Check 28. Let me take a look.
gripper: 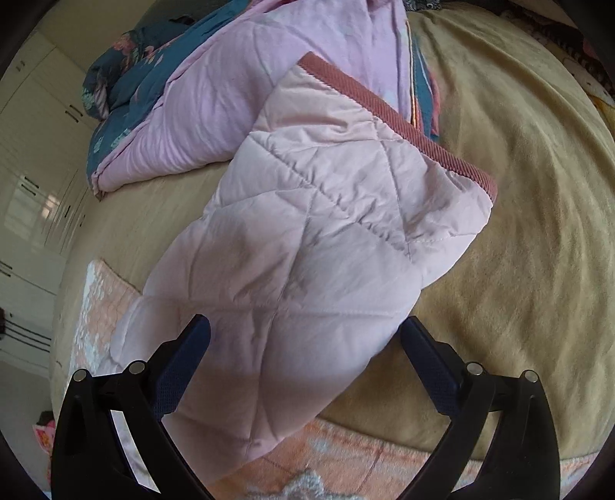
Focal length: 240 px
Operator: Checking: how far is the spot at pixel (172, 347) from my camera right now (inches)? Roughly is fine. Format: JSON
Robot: {"estimate_in": 3}
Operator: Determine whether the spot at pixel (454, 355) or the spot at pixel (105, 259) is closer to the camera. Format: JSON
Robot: {"estimate": "spot at pixel (454, 355)"}
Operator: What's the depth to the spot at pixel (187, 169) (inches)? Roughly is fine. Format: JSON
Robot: {"estimate_in": 9}
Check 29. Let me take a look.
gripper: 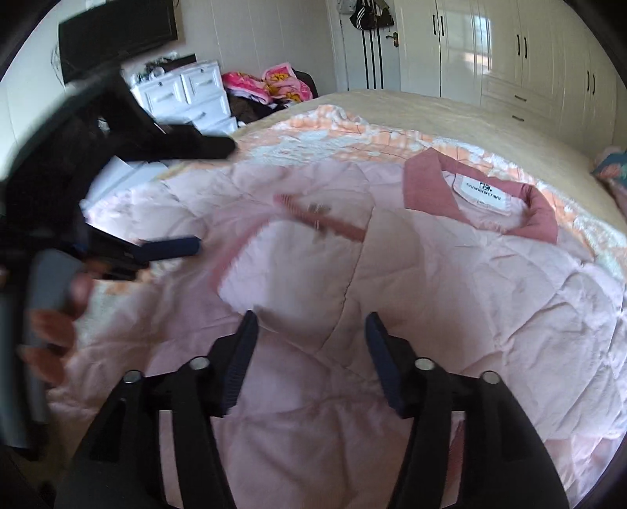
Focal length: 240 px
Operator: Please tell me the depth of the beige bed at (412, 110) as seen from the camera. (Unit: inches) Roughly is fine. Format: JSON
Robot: {"estimate_in": 28}
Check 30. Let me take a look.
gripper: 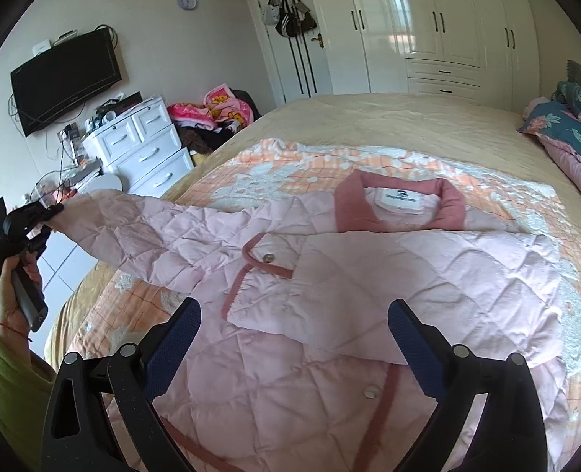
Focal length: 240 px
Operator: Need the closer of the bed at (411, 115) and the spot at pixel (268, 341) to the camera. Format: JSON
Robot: {"estimate": "spot at pixel (268, 341)"}
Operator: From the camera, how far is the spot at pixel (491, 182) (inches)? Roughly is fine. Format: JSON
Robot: {"estimate_in": 15}
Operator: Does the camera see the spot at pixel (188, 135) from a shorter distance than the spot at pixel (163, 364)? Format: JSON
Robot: {"estimate": false}
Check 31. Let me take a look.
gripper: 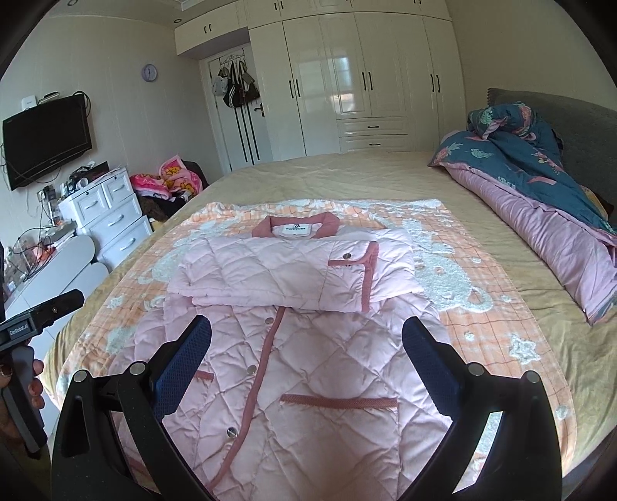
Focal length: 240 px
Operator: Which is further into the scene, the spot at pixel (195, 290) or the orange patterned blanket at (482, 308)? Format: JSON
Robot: {"estimate": "spot at pixel (195, 290)"}
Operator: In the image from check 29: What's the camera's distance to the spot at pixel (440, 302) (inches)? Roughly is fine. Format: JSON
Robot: {"estimate_in": 5}
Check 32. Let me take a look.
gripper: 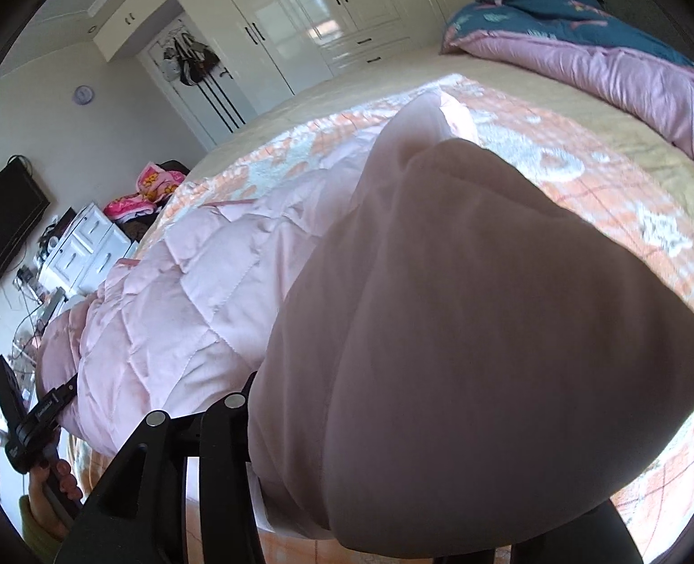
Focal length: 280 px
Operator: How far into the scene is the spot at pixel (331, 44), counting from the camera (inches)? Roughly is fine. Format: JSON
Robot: {"estimate_in": 68}
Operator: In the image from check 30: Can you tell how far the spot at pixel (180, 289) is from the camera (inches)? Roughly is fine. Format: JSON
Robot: {"estimate_in": 13}
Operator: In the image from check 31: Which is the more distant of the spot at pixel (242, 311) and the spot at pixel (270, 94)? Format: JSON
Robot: {"estimate": "spot at pixel (270, 94)"}
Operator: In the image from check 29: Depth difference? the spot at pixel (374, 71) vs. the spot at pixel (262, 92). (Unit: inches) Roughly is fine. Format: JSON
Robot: {"estimate_in": 34}
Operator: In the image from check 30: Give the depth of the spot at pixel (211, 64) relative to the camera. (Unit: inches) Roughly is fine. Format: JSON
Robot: {"estimate_in": 72}
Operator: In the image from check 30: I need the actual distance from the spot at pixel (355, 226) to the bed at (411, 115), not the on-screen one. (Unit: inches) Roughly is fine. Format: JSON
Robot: {"estimate_in": 32}
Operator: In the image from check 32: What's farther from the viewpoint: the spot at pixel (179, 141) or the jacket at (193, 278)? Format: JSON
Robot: {"estimate": "spot at pixel (179, 141)"}
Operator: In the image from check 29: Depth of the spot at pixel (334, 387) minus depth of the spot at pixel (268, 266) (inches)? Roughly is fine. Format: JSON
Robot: {"estimate_in": -1}
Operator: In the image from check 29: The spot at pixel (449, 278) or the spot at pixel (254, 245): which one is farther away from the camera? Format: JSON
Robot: {"estimate": "spot at pixel (254, 245)"}
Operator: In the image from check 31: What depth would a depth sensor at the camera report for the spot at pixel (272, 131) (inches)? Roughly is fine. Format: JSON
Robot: {"estimate_in": 97}
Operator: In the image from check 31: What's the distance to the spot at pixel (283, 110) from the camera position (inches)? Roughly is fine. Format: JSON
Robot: {"estimate_in": 91}
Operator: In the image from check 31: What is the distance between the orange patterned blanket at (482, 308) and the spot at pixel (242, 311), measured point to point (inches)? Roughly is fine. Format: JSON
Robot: {"estimate_in": 17}
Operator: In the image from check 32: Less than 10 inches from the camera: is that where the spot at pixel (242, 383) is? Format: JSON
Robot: {"estimate": true}
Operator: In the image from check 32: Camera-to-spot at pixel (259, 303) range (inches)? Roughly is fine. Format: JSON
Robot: {"estimate_in": 5}
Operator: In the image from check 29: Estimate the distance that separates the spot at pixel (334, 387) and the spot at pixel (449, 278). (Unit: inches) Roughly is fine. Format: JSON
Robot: {"estimate_in": 4}
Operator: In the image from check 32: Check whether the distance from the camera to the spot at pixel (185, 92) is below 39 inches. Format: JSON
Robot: {"estimate": false}
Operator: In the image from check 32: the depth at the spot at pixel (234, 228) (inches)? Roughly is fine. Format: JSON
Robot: {"estimate_in": 7}
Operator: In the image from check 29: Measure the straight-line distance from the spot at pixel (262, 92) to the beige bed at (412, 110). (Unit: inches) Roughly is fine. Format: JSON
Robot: {"estimate_in": 43}
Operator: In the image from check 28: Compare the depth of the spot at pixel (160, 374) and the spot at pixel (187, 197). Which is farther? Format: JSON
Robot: {"estimate": "spot at pixel (187, 197)"}
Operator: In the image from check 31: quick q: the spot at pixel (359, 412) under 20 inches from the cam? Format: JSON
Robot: {"estimate": true}
